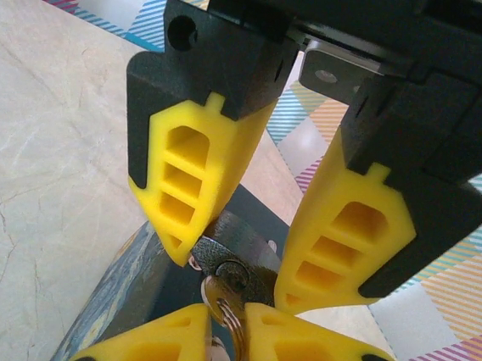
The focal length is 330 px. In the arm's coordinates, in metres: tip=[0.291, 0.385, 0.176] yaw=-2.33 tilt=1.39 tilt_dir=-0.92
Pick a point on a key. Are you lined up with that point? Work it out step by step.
Key: pixel (224, 298)
Where the gripper would land, going straight down: (227, 321)
Gap right in the picture ≈ 0.001 m
Gap up in the picture ≈ 0.008 m
Picture right, in the arm's axes = (cos(yaw), sin(yaw)) = (cos(-2.33), sin(-2.33)) = (-0.688, -0.725)
Picture up, in the arm's axes = (-sin(yaw), cos(yaw)) = (0.725, -0.688)
Move = gap right · picture right + gap up · picture up = 0.001 · (-0.688, -0.725) + 0.008 · (0.725, -0.688) = (0.005, -0.006) m
New position = tip + move = (0.291, 0.385) + (0.005, -0.006) = (0.296, 0.379) m
Length of the move = √(0.005² + (-0.006)²) = 0.008 m
Lined up (within 0.02 m)? 0.008 < 0.02, so yes
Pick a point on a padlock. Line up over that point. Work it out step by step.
Padlock: pixel (247, 258)
Where the gripper would land, going straight down: (227, 321)
Gap right in the picture ≈ 0.000 m
Gap up in the picture ≈ 0.017 m
Picture right, in the arm's axes = (cos(yaw), sin(yaw)) = (cos(-2.33), sin(-2.33)) = (-0.688, -0.725)
Picture up, in the arm's axes = (-sin(yaw), cos(yaw)) = (0.725, -0.688)
Move = gap right · picture right + gap up · picture up = 0.000 · (-0.688, -0.725) + 0.017 · (0.725, -0.688) = (0.012, -0.012) m
New position = tip + move = (0.291, 0.385) + (0.012, -0.012) = (0.303, 0.373) m
Length of the move = √(0.012² + (-0.012)²) = 0.017 m
Already lined up (within 0.02 m)? 0.017 < 0.02, so yes
